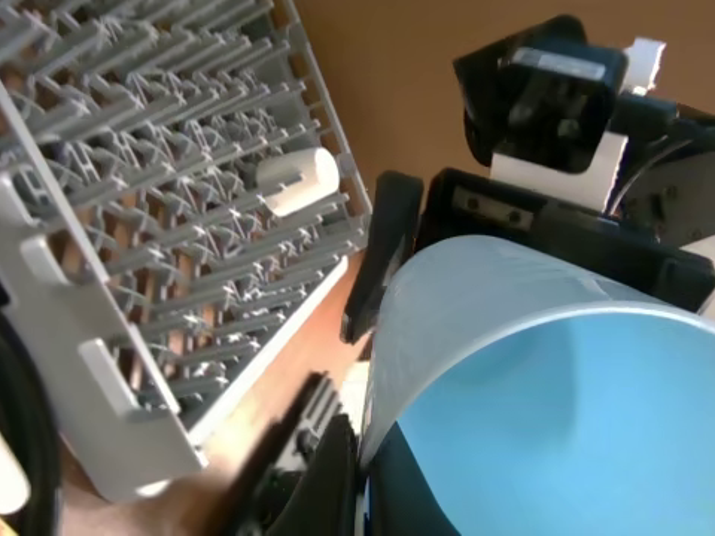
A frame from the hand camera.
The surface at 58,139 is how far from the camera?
38.1 cm from the camera.

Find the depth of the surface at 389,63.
Roughly 68.7 cm.

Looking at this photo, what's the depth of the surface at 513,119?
The depth is 19.5 cm.

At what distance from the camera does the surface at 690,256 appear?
Around 18.4 cm.

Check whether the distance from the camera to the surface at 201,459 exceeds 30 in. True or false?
false

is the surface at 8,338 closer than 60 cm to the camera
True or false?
true

